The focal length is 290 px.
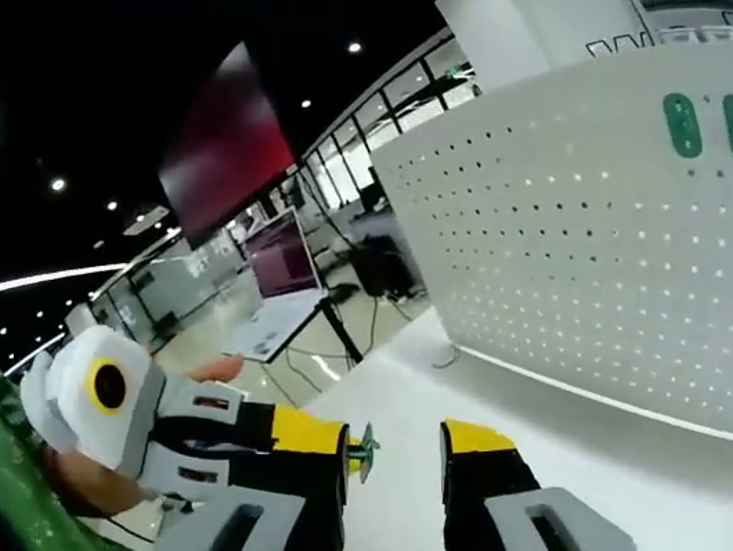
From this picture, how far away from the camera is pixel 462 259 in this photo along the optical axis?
374mm

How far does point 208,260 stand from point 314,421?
543.5 centimetres

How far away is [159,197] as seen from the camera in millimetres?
3766

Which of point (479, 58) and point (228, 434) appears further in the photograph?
point (479, 58)

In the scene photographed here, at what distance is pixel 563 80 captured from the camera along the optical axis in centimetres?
14.5

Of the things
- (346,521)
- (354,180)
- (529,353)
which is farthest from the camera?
(354,180)

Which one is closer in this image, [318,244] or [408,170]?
[408,170]

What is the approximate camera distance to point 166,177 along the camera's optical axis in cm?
78.0

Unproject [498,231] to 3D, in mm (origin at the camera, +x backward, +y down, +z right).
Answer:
(-294, -49, 143)

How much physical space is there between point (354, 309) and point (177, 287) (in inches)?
143.69

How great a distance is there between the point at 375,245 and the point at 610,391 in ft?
8.028

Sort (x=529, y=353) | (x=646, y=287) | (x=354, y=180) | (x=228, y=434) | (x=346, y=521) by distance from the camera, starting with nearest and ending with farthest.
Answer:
1. (x=228, y=434)
2. (x=646, y=287)
3. (x=346, y=521)
4. (x=529, y=353)
5. (x=354, y=180)

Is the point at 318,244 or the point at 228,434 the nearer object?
the point at 228,434

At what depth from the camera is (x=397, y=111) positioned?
4.031 m

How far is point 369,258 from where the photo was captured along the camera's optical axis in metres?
2.577

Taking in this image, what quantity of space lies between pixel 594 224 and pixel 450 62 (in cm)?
380.2

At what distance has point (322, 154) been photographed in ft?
19.463

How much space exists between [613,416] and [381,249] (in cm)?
239.8

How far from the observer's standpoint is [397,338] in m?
0.639

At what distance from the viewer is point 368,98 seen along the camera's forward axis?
14.172 ft

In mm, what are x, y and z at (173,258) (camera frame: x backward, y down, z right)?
(-4463, -345, -3507)

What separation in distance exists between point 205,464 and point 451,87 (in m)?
4.030

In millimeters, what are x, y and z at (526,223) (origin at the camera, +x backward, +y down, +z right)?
(-257, -53, 157)
